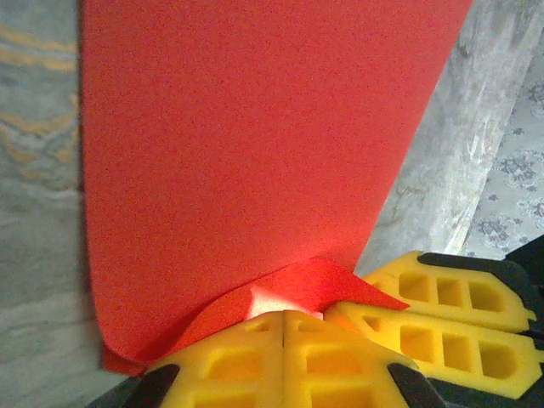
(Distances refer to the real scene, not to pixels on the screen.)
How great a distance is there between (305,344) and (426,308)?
5.8 centimetres

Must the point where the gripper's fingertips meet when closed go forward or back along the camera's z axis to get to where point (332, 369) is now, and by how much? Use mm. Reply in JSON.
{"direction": "back", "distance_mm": 21}

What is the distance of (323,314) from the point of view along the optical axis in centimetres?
10.9

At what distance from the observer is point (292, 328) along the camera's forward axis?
0.256 ft

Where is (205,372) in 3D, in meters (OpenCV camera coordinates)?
(-0.013, 0.032, 0.062)

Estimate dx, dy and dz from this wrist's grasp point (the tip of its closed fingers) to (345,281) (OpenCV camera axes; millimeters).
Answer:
(20, -11, 10)

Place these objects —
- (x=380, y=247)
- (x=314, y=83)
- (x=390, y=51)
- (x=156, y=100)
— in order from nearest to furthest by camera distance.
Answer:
(x=156, y=100), (x=314, y=83), (x=390, y=51), (x=380, y=247)

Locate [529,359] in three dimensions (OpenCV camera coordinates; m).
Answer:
(0.076, 0.046, 0.099)

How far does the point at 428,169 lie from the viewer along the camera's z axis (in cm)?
18.7

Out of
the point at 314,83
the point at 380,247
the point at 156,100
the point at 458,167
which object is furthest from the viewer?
the point at 458,167

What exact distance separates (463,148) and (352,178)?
19.5cm

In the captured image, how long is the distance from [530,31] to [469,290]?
349 millimetres

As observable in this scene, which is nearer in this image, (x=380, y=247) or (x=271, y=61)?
(x=271, y=61)

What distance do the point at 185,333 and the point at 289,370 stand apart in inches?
0.88

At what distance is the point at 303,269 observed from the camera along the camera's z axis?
0.096 metres

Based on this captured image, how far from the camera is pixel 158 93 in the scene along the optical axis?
47 mm

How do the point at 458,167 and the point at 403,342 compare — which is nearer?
the point at 403,342

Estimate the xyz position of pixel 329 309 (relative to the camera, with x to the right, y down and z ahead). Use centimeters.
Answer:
(1.7, 3.4, 10.9)

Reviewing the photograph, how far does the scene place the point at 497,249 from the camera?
0.594 m

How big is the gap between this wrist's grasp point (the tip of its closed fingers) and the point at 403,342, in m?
0.045

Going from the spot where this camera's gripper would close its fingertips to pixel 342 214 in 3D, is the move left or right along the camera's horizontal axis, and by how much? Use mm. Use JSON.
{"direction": "right", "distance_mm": 20}

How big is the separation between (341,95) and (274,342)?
60 mm

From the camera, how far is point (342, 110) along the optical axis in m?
0.086

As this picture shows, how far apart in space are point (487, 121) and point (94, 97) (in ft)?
1.154

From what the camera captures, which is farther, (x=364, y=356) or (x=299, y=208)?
(x=299, y=208)

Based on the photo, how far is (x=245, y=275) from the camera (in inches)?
3.08

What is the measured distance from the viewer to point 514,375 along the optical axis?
0.315 feet
